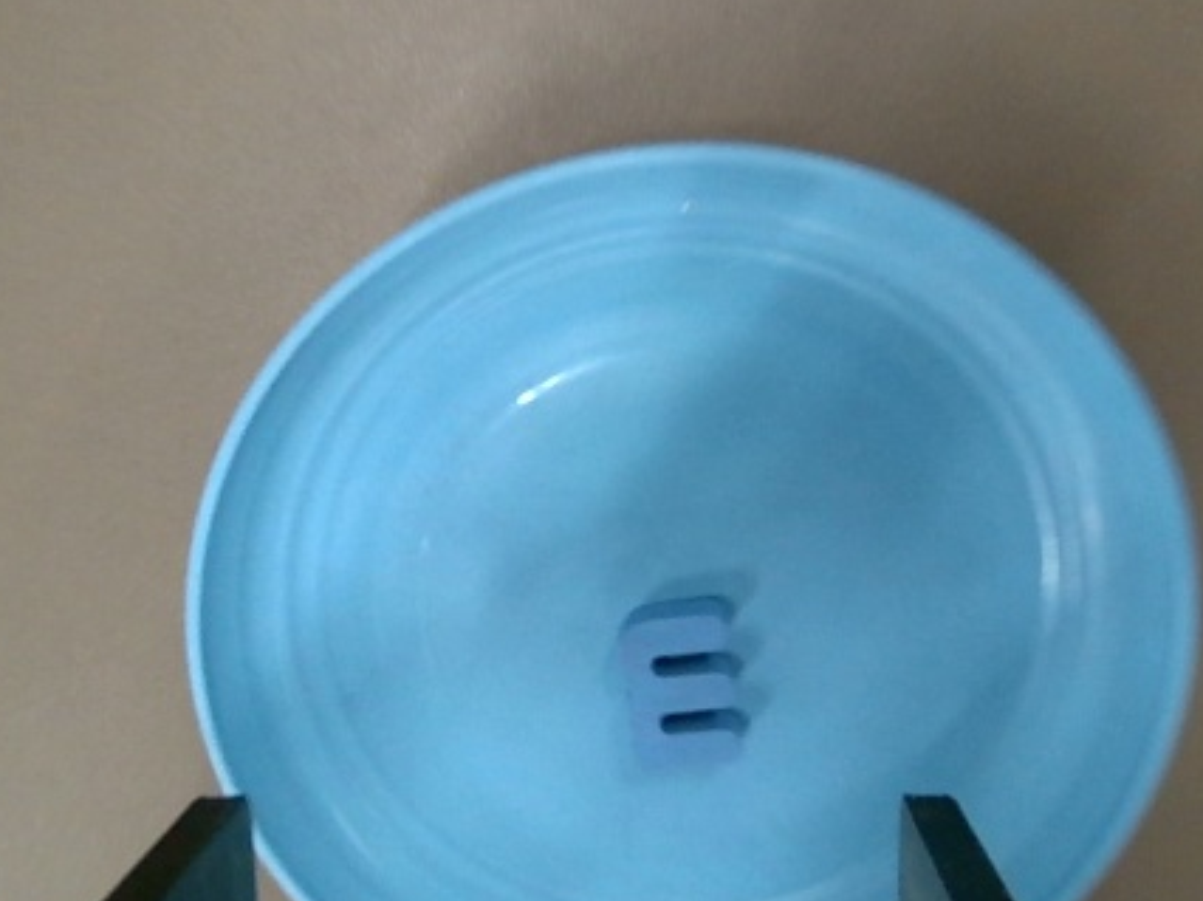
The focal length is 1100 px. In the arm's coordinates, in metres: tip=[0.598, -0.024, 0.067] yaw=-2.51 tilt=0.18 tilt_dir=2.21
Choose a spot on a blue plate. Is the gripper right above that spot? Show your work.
Blue plate: pixel (758, 379)
Where the gripper would land: (599, 614)
Error right in the image: about 0.034 m
Error up in the image: about 0.050 m
Image right, in the arm's axes = (cos(yaw), sin(yaw)) = (cos(-2.51), sin(-2.51)) = (-0.807, -0.590)
Image up, in the arm's axes = (-sin(yaw), cos(yaw)) = (0.590, -0.807)
Move = error right * image right + error up * image up = 0.034 * (-0.807, -0.590) + 0.050 * (0.590, -0.807) = (0.002, -0.060) m
New position = tip + move = (0.598, -0.024) + (0.002, -0.060) = (0.600, -0.084) m
Length of the move = sqrt(0.002^2 + (-0.060)^2) = 0.060 m
Lined up (within 0.02 m)? 0.060 >= 0.02, so no
